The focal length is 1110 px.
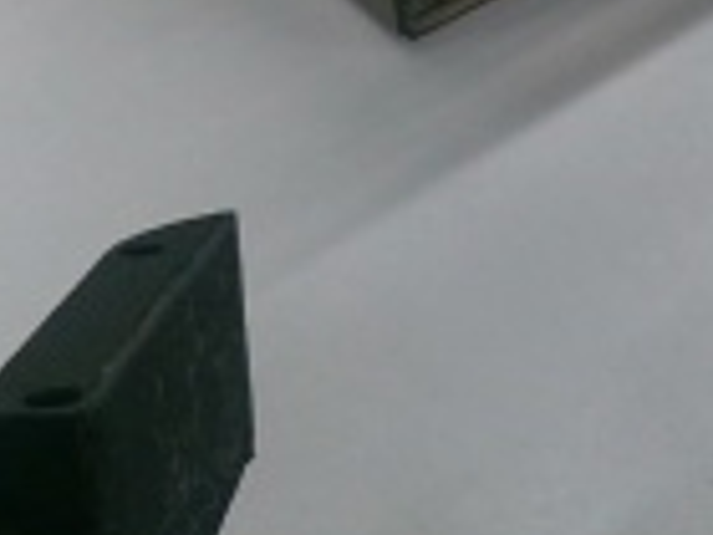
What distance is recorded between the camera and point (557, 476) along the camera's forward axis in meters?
0.155

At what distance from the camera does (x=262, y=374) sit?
0.176 m

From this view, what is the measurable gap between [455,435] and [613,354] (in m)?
0.028

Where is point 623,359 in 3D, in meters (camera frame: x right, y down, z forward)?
(0.041, 0.014, 0.166)

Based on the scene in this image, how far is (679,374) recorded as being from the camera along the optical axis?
6.41 inches

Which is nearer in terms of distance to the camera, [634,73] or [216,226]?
[216,226]

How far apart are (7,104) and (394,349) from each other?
10.2 cm

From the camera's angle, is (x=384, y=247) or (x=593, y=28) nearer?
(x=384, y=247)

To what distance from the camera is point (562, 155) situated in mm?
196

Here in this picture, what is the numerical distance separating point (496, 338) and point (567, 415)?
0.018 meters

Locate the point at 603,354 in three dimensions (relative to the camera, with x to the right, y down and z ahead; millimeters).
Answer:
(39, 13, 167)

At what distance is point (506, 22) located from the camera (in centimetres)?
22.1

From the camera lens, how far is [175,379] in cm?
9.1

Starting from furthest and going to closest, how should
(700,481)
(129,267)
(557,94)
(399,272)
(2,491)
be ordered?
(557,94)
(399,272)
(700,481)
(129,267)
(2,491)

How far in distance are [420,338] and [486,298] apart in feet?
0.042

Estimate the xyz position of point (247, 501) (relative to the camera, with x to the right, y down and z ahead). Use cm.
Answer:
(-1.5, 3.4, 16.2)

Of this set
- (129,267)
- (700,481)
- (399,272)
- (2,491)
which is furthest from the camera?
(399,272)

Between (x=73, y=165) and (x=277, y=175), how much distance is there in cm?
3.9

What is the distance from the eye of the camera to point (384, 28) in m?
0.226

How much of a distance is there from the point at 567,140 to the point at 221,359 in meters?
0.112

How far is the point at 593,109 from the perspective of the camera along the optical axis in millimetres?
202

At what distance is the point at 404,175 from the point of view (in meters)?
0.199

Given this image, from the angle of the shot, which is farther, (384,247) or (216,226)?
(384,247)
